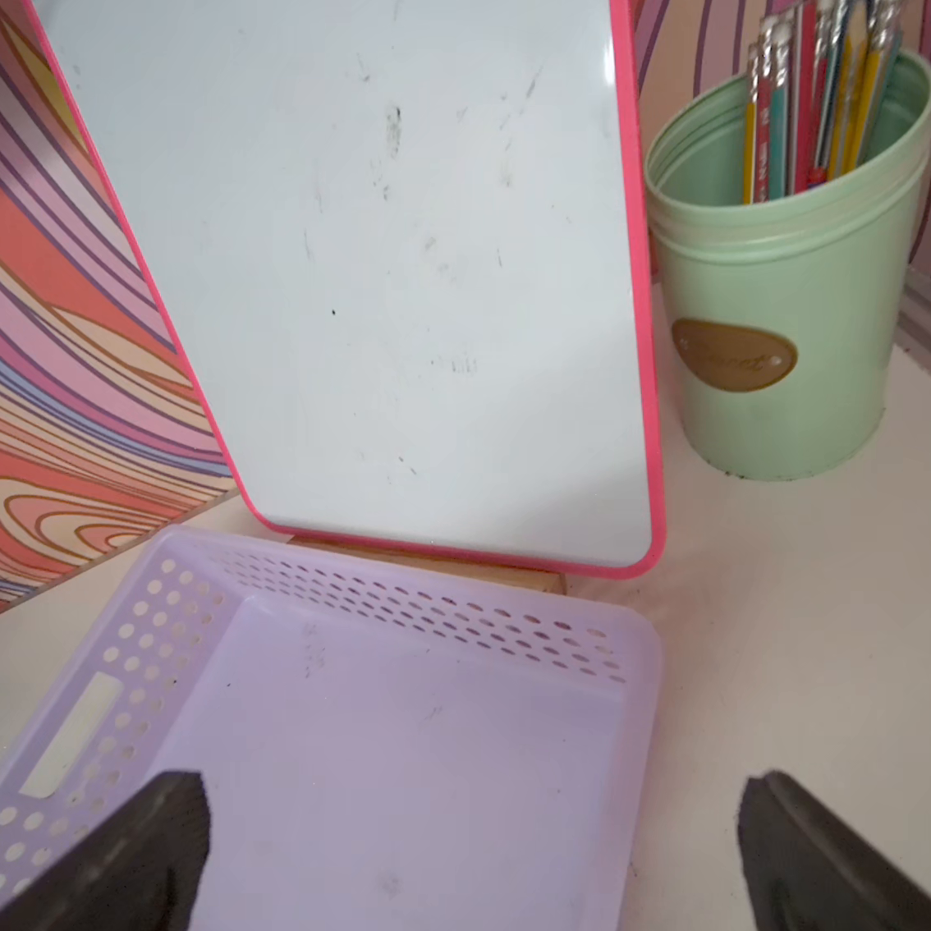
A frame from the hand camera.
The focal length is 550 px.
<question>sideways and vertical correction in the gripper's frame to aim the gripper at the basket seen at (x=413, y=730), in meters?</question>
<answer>To center the basket seen at (x=413, y=730) on the tool axis, the gripper moves 0.042 m left and 0.167 m down.</answer>
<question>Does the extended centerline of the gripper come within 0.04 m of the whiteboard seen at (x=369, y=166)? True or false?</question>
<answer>False.</answer>
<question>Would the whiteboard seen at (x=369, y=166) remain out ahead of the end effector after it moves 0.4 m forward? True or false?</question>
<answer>False.</answer>
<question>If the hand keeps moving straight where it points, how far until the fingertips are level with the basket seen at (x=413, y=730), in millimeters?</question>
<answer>Approx. 162 mm.</answer>
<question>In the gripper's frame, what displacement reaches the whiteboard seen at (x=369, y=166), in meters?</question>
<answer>The fingertips will meet the whiteboard seen at (x=369, y=166) after a gripper-frame move of 0.048 m left, 0.098 m up and 0.192 m forward.</answer>
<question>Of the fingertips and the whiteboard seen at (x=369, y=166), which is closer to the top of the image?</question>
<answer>The whiteboard seen at (x=369, y=166) is nearer the top of the image than the fingertips.</answer>
